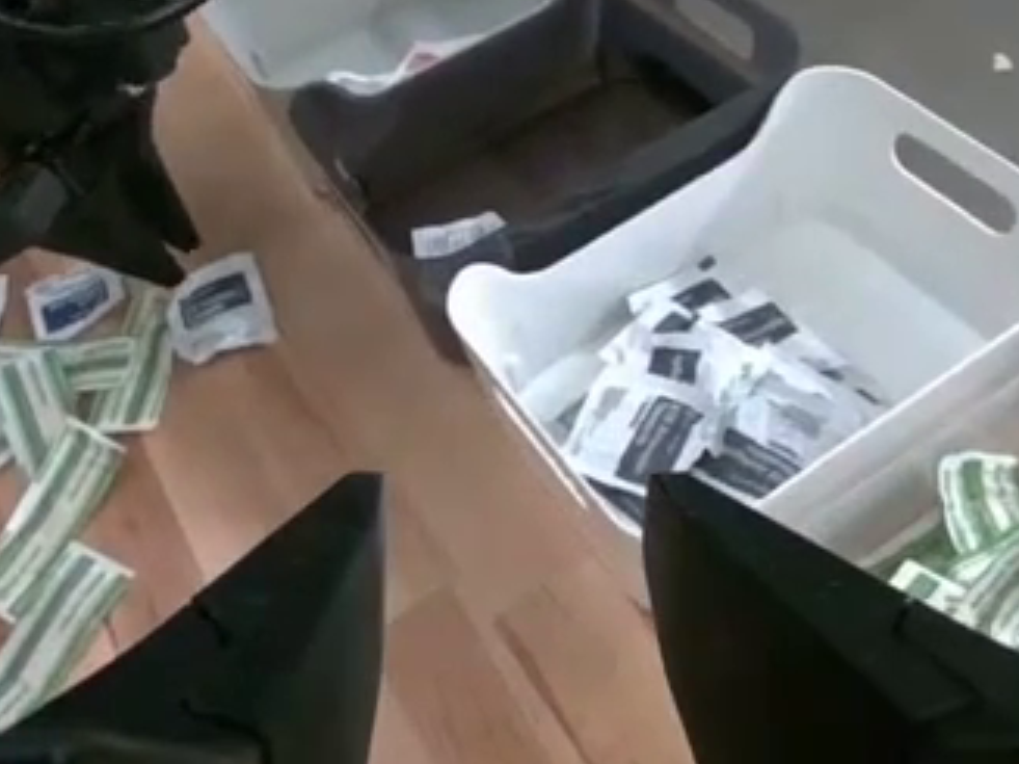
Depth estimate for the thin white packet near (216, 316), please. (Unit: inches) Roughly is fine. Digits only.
19
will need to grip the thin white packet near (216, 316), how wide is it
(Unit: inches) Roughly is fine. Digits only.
2
